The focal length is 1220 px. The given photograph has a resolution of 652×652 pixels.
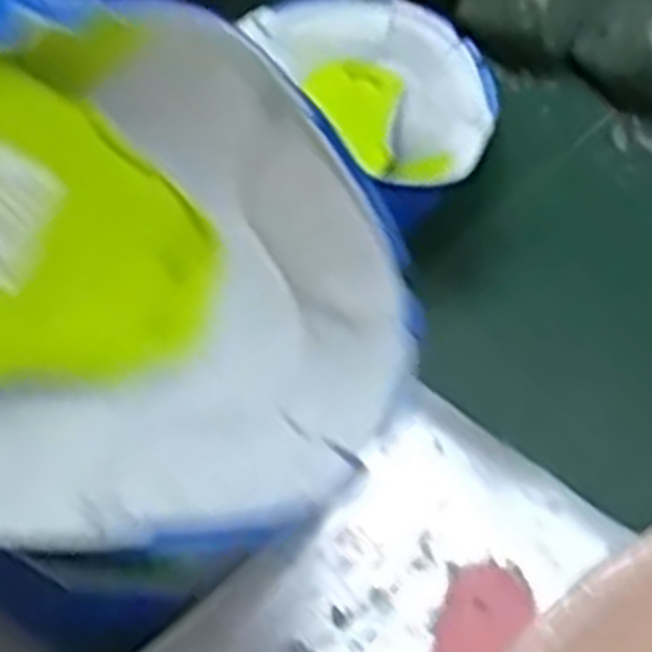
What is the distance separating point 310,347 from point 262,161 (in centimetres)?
6.4

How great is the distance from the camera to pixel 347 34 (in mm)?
776

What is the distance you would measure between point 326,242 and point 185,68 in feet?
0.243

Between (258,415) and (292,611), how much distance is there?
0.609 ft

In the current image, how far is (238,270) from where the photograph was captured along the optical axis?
40.9cm

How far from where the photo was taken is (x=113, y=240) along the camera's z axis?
365 millimetres

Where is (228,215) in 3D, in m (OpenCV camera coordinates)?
(-0.031, -0.037, 0.405)

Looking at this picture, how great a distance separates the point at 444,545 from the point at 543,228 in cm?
22.9

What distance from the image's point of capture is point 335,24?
775 mm

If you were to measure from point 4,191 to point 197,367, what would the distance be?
95 millimetres

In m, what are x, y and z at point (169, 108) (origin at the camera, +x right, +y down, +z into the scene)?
(-0.048, -0.068, 0.384)

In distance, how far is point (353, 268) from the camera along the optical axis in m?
0.412

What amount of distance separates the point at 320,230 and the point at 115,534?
12.4cm

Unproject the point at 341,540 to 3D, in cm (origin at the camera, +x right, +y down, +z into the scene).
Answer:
(0.8, 10.1, 58.3)

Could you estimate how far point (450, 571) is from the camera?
56.7 centimetres

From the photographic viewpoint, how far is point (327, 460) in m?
0.403

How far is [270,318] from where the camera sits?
1.345 feet

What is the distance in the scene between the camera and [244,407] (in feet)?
1.316
